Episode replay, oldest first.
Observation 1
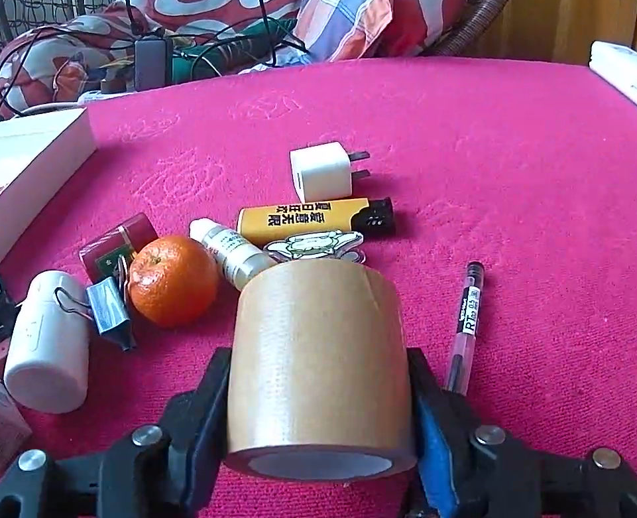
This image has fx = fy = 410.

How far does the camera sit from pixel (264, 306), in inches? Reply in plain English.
The photo places pixel (264, 306) at a depth of 3.9 inches.
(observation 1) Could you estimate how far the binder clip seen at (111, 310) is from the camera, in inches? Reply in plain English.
The binder clip seen at (111, 310) is at a depth of 6.2 inches.
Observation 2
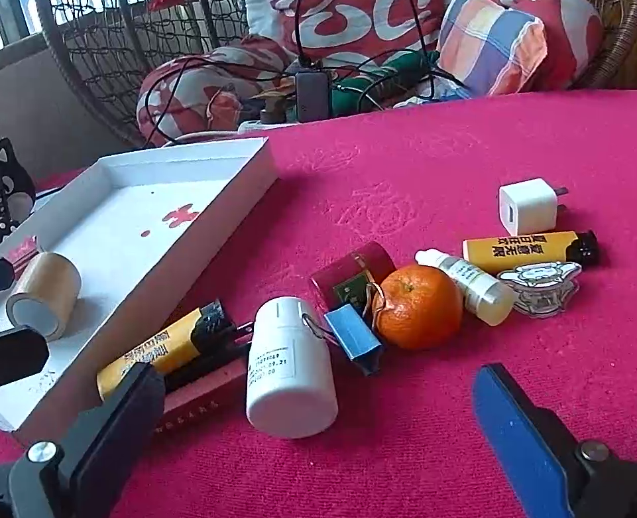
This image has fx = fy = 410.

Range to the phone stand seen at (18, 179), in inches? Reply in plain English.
Looking through the camera, the phone stand seen at (18, 179) is about 16.8 inches away.
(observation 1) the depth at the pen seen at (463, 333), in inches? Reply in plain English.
From where the picture was taken, the pen seen at (463, 333) is about 5.9 inches away.
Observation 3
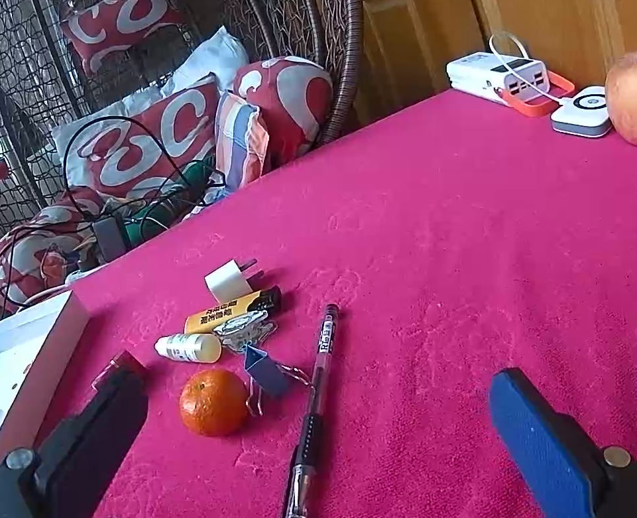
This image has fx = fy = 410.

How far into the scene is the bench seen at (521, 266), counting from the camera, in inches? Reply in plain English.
The range from the camera to the bench seen at (521, 266) is 8.8 inches.
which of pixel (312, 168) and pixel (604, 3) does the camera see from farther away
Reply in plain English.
Of the two, pixel (312, 168) and pixel (604, 3), the farther is pixel (312, 168).
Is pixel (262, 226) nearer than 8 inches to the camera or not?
no
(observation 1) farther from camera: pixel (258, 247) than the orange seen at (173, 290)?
yes
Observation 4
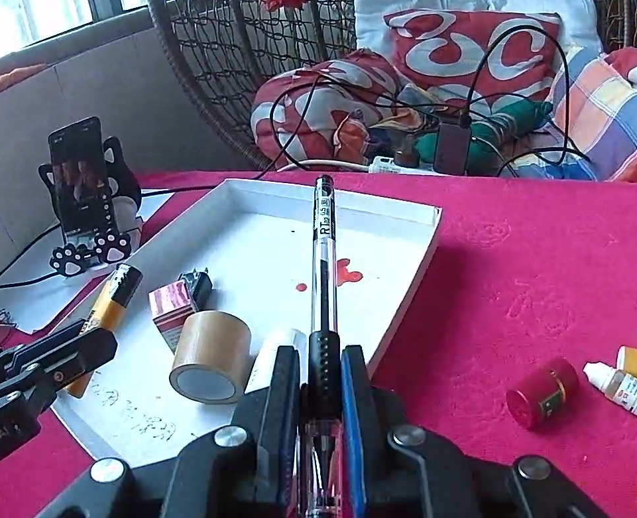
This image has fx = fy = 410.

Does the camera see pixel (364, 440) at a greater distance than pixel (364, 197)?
no
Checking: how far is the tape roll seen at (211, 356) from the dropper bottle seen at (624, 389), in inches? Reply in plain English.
In the real scene, the tape roll seen at (211, 356) and the dropper bottle seen at (624, 389) are separated by 10.3 inches, point to point.
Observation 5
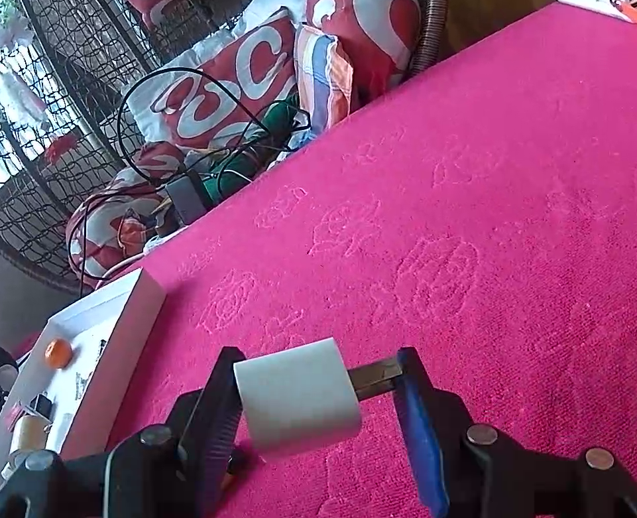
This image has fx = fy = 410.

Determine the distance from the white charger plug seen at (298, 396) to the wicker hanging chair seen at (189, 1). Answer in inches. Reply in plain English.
The vector from the white charger plug seen at (298, 396) to the wicker hanging chair seen at (189, 1) has a length of 43.9 inches.
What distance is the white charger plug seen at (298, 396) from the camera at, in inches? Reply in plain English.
The distance between the lens and the white charger plug seen at (298, 396) is 3.9 inches.
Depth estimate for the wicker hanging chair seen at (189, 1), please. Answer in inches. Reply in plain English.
The camera sees the wicker hanging chair seen at (189, 1) at a depth of 34.9 inches.
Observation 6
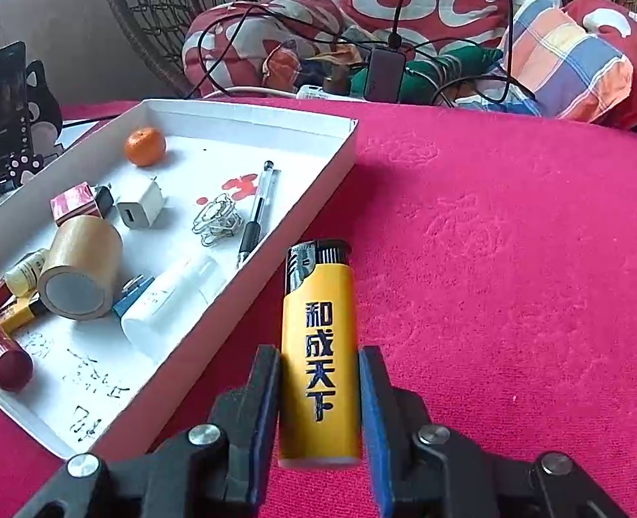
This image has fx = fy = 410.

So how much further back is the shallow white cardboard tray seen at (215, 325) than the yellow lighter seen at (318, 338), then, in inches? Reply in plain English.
The front-to-back separation from the yellow lighter seen at (318, 338) back to the shallow white cardboard tray seen at (215, 325) is 3.3 inches.
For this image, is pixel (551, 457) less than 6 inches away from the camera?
yes
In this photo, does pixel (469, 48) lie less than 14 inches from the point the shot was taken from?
no
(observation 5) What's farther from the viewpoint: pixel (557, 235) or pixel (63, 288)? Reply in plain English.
Comparing how far pixel (557, 235) and pixel (63, 288) are from the camera, the farther is pixel (63, 288).
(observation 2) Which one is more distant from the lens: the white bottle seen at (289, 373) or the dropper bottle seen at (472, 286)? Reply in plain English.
Seen from the camera, of the white bottle seen at (289, 373) and the dropper bottle seen at (472, 286) the further one is the dropper bottle.
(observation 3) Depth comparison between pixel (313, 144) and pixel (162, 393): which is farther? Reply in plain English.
Looking at pixel (313, 144) and pixel (162, 393), the one further back is pixel (313, 144).
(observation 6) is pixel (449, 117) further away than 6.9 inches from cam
yes
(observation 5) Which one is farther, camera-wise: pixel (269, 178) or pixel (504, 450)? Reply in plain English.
Between pixel (269, 178) and pixel (504, 450), the one lying at greater depth is pixel (269, 178).
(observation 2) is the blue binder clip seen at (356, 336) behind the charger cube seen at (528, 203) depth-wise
no
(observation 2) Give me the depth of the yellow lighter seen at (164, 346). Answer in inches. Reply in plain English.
The yellow lighter seen at (164, 346) appears at a camera distance of 7.2 inches.
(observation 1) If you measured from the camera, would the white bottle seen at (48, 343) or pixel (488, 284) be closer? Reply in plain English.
Between the white bottle seen at (48, 343) and pixel (488, 284), the one closer to the camera is the white bottle seen at (48, 343).
